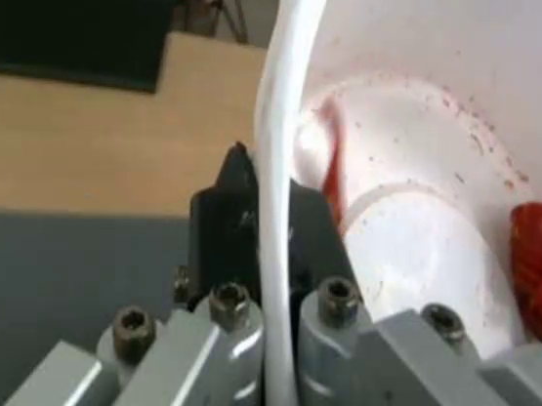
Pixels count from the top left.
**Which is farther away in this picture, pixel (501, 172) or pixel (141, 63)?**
pixel (141, 63)

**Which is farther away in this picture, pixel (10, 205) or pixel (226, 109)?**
pixel (226, 109)

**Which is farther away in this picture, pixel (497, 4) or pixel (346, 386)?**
pixel (497, 4)

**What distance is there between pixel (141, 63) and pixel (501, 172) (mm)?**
339 millimeters

